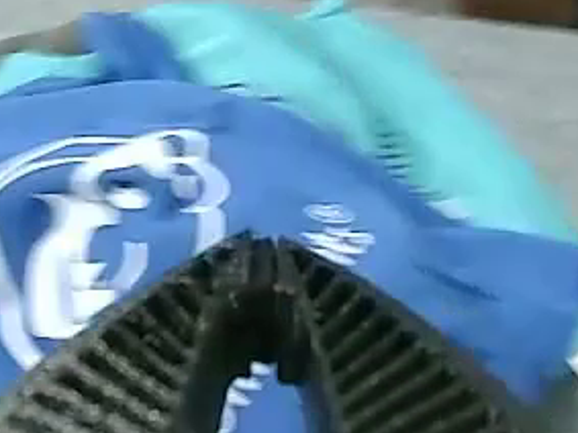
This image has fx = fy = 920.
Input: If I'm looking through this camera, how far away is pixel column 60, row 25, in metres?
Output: 0.563 m
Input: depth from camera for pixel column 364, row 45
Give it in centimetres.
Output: 47.0 cm
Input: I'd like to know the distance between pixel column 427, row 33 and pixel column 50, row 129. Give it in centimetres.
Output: 20.8 cm
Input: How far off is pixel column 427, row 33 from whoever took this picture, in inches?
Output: 19.4 in
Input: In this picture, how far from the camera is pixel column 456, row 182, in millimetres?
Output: 407 mm
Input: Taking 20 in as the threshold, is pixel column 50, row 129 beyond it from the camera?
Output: nope
